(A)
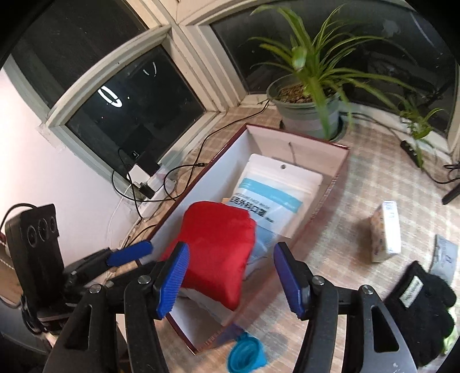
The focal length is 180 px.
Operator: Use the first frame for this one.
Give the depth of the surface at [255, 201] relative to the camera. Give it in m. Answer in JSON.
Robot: {"estimate_m": 0.249}
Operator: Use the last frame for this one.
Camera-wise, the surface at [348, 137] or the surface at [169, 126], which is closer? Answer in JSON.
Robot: {"estimate": "surface at [348, 137]"}
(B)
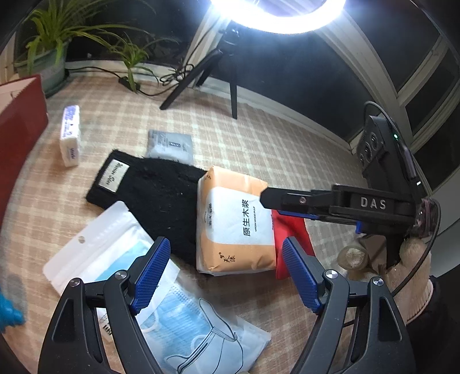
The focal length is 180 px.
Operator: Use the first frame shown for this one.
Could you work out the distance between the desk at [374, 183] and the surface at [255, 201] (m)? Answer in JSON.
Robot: {"estimate_m": 0.221}
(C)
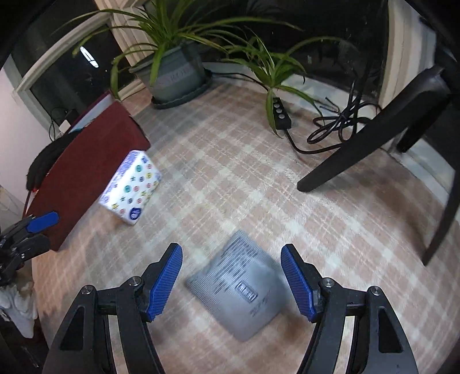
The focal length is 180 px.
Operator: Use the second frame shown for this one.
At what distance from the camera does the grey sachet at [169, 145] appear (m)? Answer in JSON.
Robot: {"estimate_m": 0.253}
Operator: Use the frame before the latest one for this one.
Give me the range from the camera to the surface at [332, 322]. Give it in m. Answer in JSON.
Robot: {"estimate_m": 0.043}
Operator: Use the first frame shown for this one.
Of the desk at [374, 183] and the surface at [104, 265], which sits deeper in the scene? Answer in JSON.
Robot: {"estimate": "desk at [374, 183]"}
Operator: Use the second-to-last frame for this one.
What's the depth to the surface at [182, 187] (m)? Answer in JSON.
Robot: {"estimate_m": 0.216}
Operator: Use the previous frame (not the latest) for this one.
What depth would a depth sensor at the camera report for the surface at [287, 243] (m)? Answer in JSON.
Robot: {"estimate_m": 0.107}
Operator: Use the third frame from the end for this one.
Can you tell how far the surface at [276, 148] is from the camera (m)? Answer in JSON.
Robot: {"estimate_m": 0.300}
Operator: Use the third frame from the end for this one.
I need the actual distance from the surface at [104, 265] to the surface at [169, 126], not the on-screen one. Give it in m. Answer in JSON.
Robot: {"estimate_m": 0.460}
